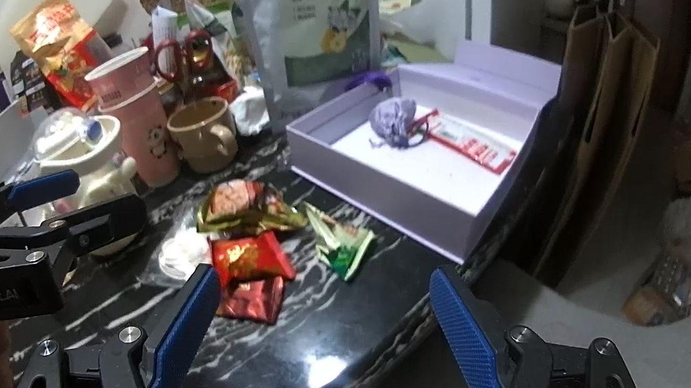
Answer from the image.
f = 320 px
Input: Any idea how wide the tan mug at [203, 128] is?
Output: 0.074 meters.
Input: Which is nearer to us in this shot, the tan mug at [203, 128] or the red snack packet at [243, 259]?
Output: The red snack packet.
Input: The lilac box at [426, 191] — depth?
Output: 0.242 meters.
